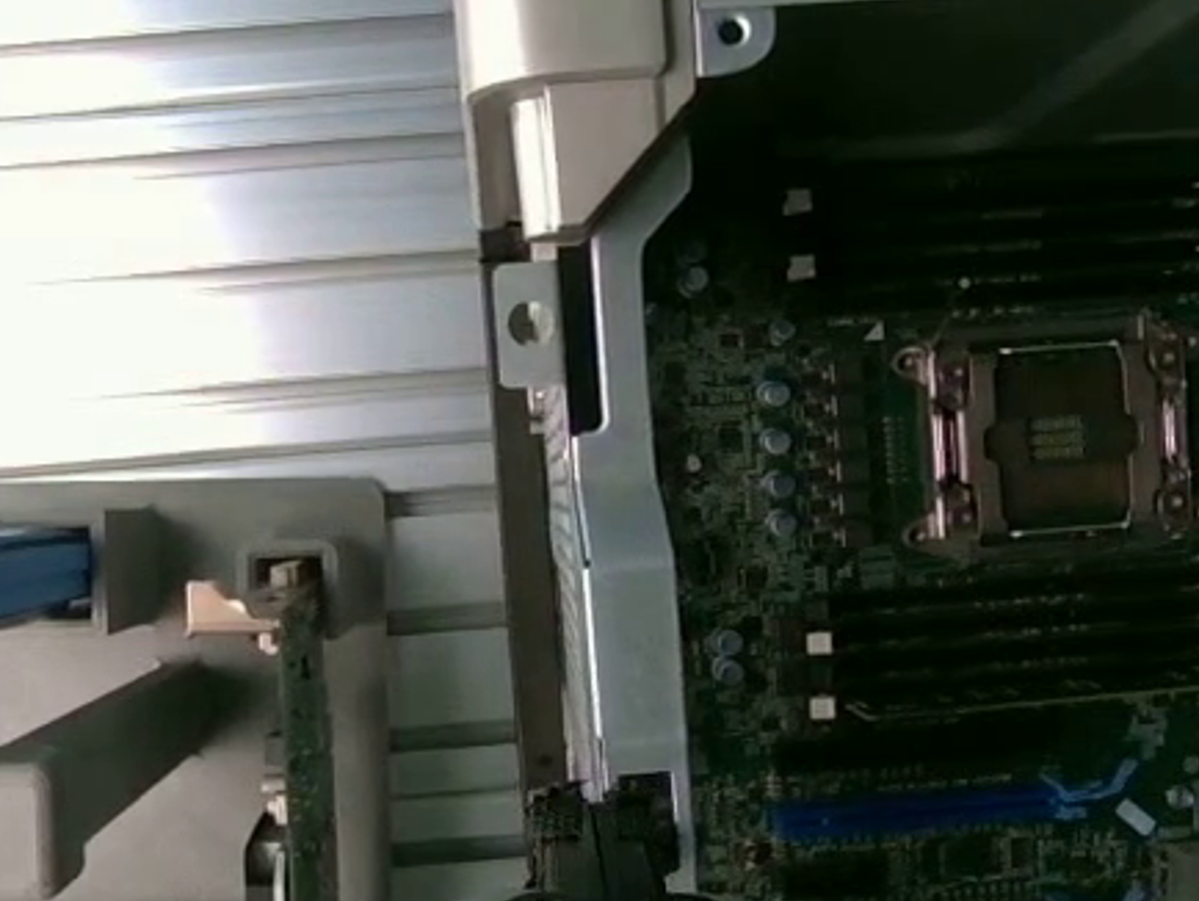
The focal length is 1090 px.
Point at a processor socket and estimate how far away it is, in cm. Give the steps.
Pixel: (1059, 421)
Opposite edges: (930, 448), (1186, 425)
Size in the image = √((1186 - 930)² + (448 - 425)²) = 257 px
Physical size ≈ 8.4 cm
Distance from the camera = focal length · physical size / size in the image = 1090 · 8.4 / 257 = 35.6 cm
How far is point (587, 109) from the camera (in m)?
0.199
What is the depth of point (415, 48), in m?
0.361
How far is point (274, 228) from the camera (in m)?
0.363
